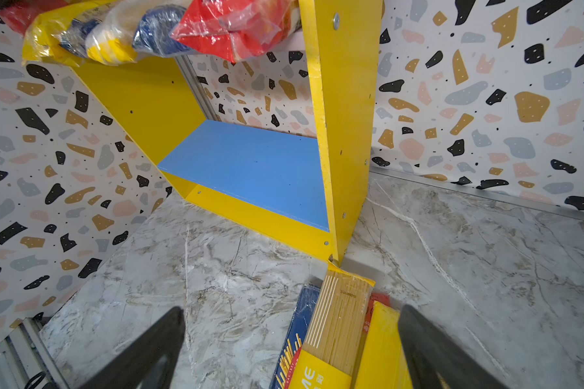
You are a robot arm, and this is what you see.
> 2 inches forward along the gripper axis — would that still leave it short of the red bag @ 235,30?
Yes
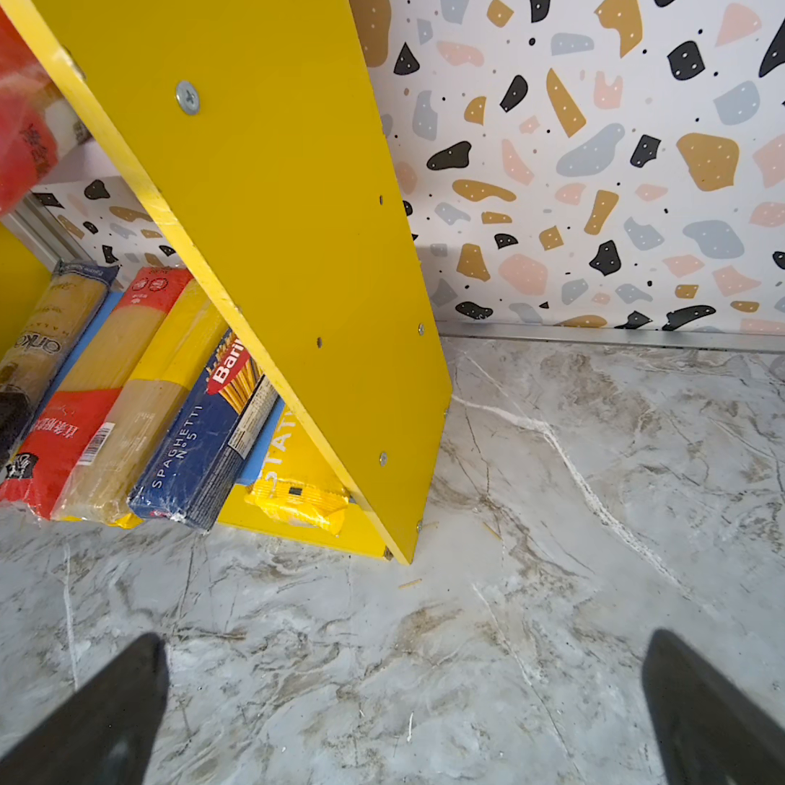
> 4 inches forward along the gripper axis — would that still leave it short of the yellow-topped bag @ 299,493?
Yes
